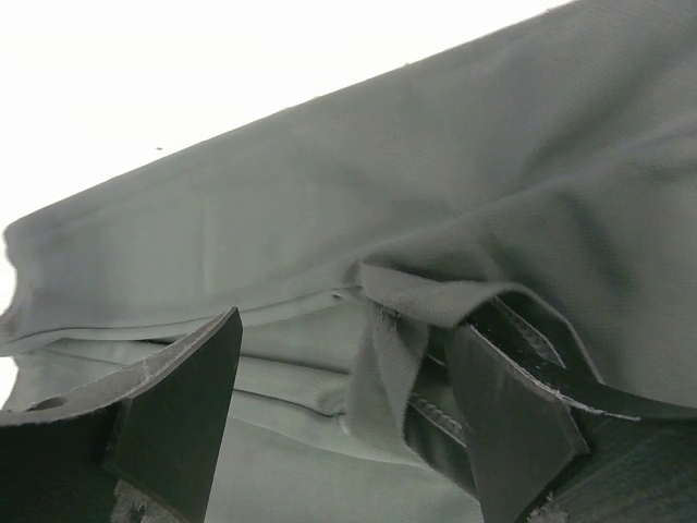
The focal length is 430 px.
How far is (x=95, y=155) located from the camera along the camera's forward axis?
0.343 m

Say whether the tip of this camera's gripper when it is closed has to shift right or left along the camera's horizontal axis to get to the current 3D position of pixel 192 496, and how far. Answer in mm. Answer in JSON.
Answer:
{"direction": "left", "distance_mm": 36}

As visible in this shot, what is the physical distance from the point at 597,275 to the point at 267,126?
0.568ft

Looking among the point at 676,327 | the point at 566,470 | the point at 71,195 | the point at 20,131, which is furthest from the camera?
the point at 20,131

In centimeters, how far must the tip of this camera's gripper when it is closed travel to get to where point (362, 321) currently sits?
4.4

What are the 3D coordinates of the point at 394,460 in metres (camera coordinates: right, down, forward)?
(0.019, 0.079, 0.170)

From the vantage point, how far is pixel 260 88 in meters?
0.241

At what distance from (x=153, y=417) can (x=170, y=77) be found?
275mm

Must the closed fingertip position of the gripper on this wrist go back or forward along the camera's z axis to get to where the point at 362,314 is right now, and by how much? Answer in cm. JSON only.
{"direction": "forward", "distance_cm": 4.2}

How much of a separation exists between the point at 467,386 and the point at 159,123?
0.894ft

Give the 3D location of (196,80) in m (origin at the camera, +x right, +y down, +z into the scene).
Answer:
(-0.097, -0.119, 0.275)

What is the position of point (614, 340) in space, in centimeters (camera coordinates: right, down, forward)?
(8.8, 2.6, 13.9)

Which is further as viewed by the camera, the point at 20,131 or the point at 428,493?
the point at 20,131

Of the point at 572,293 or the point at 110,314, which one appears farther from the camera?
the point at 110,314

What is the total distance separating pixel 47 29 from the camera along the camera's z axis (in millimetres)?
414

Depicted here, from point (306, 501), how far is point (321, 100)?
7.73 inches

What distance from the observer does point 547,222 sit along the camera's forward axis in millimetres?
146

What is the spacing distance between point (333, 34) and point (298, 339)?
154mm

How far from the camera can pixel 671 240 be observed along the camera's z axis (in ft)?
0.437

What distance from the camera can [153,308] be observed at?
27.8 centimetres

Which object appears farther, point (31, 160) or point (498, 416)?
point (31, 160)

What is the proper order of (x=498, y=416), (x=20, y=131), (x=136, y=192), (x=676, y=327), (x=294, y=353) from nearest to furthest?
(x=498, y=416) → (x=676, y=327) → (x=294, y=353) → (x=136, y=192) → (x=20, y=131)

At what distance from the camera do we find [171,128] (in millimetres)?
287

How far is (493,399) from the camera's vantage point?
0.102 meters

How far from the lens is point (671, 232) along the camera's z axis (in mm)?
133

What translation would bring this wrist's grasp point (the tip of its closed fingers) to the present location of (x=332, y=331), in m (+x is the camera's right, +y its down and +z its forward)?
(-0.005, 0.012, 0.051)

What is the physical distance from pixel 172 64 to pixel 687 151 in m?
0.295
